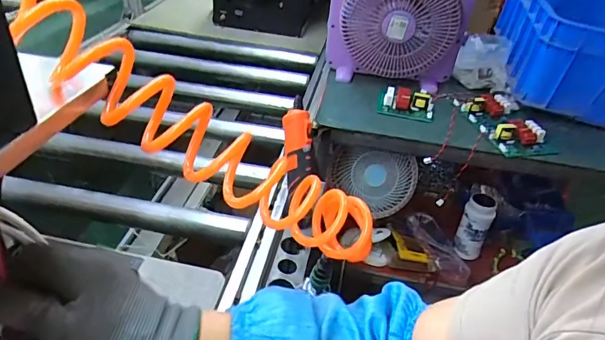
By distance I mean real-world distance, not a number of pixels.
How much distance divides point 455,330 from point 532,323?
0.204ft

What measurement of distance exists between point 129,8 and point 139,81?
108.8 cm

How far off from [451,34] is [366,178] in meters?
0.38

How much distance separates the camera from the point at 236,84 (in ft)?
3.85

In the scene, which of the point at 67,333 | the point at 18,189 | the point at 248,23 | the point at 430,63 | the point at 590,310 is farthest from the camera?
the point at 248,23

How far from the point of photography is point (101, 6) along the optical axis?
4.421ft

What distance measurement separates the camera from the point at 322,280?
1.870 ft

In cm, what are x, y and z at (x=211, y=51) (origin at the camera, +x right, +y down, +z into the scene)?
(-25.7, -33.6, 124.4)

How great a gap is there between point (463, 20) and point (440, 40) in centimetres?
7.4

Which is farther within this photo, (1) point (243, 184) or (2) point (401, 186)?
(2) point (401, 186)

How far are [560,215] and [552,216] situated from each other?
0.03 meters

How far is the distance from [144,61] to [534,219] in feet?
3.64

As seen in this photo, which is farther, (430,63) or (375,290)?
(375,290)

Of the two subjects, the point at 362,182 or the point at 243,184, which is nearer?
the point at 243,184

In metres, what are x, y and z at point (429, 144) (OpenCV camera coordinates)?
(0.250, -0.050, 0.868)

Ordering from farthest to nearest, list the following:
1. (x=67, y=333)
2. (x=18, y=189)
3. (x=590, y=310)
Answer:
(x=18, y=189) > (x=67, y=333) > (x=590, y=310)

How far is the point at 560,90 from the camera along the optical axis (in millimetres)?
938

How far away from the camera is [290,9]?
49.04 inches

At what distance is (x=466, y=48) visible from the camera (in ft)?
3.61

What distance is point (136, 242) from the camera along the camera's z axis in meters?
0.91

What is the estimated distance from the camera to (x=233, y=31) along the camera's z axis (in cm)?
123.9

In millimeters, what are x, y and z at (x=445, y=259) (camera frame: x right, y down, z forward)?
(350, 219, 1075)

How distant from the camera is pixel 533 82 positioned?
974 millimetres
